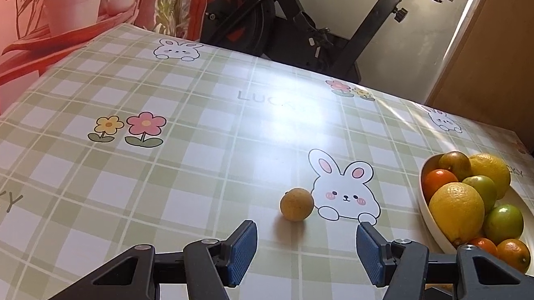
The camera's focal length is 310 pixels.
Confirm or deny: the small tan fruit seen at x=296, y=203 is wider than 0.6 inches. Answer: Yes.
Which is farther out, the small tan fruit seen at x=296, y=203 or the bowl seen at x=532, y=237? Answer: bowl
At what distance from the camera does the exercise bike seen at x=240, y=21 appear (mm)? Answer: 1097
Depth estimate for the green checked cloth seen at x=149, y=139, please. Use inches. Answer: 10.0
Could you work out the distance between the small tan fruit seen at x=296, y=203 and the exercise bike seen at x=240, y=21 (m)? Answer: 1.065
